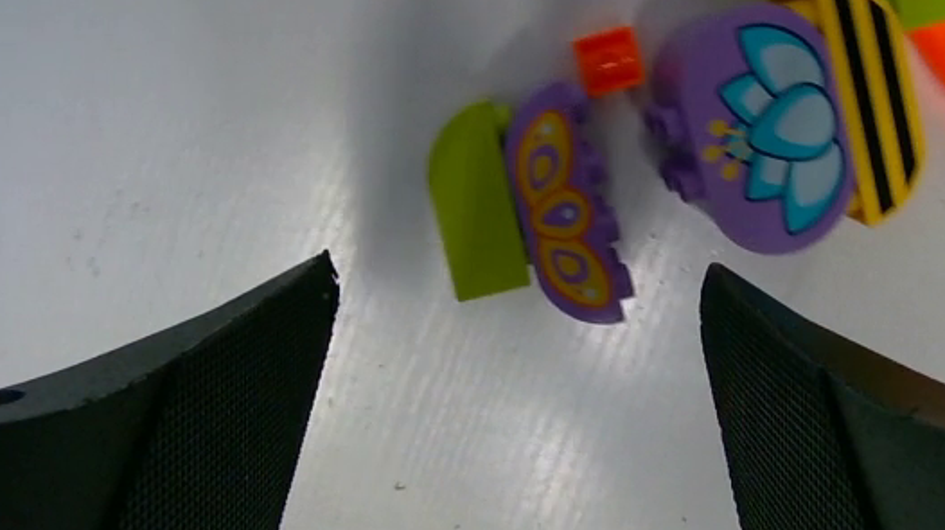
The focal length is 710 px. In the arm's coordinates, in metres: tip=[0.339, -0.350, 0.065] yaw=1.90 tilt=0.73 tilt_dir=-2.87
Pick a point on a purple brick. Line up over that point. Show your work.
Purple brick: at (568, 205)
Where the gripper would land: (513, 245)
Offset right in the picture ≈ 0.014 m
Offset up in the picture ≈ 0.010 m
Picture right, in the arm's axes = (cos(yaw), sin(yaw)) = (cos(1.90), sin(1.90)) = (-0.323, 0.946)
Picture up, in the arm's axes = (-sin(yaw), cos(yaw)) = (-0.946, -0.323)
Move = offset right × picture right + offset up × picture up = 0.014 × (-0.323, 0.946) + 0.010 × (-0.946, -0.323) = (-0.014, 0.010) m
Target = tip + move = (0.339, -0.350) + (-0.014, 0.010) = (0.325, -0.340) m
Distance to move = √((-0.014)² + 0.010²) = 0.017 m
Already lined up (within 0.02 m)? 0.017 < 0.02, so yes
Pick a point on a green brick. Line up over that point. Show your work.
Green brick: at (476, 225)
Where the gripper would land: (513, 245)
Offset right in the picture ≈ -0.009 m
Offset up in the picture ≈ 0.005 m
Picture right, in the arm's axes = (cos(yaw), sin(yaw)) = (cos(1.90), sin(1.90)) = (-0.323, 0.946)
Picture up, in the arm's axes = (-sin(yaw), cos(yaw)) = (-0.946, -0.323)
Move = offset right × picture right + offset up × picture up = -0.009 × (-0.323, 0.946) + 0.005 × (-0.946, -0.323) = (-0.002, -0.010) m
Target = tip + move = (0.339, -0.350) + (-0.002, -0.010) = (0.337, -0.360) m
Distance to move = √((-0.002)² + (-0.010)²) = 0.010 m
Already lined up (within 0.02 m)? 0.010 < 0.02, so yes
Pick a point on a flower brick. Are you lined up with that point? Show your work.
Flower brick: at (760, 123)
Where the gripper would land: (513, 245)
Offset right in the picture ≈ 0.060 m
Offset up in the picture ≈ 0.031 m
Picture right, in the arm's axes = (cos(yaw), sin(yaw)) = (cos(1.90), sin(1.90)) = (-0.323, 0.946)
Picture up, in the arm's axes = (-sin(yaw), cos(yaw)) = (-0.946, -0.323)
Move = offset right × picture right + offset up × picture up = 0.060 × (-0.323, 0.946) + 0.031 × (-0.946, -0.323) = (-0.049, 0.047) m
Target = tip + move = (0.339, -0.350) + (-0.049, 0.047) = (0.290, -0.303) m
Distance to move = √((-0.049)² + 0.047²) = 0.068 m
Lined up (within 0.02 m)? 0.068 ≥ 0.02, so no
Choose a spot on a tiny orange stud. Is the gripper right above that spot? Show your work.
Tiny orange stud: at (608, 58)
Where the gripper would land: (513, 245)
Offset right in the picture ≈ 0.026 m
Offset up in the picture ≈ 0.047 m
Picture right, in the arm's axes = (cos(yaw), sin(yaw)) = (cos(1.90), sin(1.90)) = (-0.323, 0.946)
Picture up, in the arm's axes = (-sin(yaw), cos(yaw)) = (-0.946, -0.323)
Move = offset right × picture right + offset up × picture up = 0.026 × (-0.323, 0.946) + 0.047 × (-0.946, -0.323) = (-0.053, 0.009) m
Target = tip + move = (0.339, -0.350) + (-0.053, 0.009) = (0.286, -0.341) m
Distance to move = √((-0.053)² + 0.009²) = 0.054 m
Lined up (within 0.02 m)? 0.054 ≥ 0.02, so no
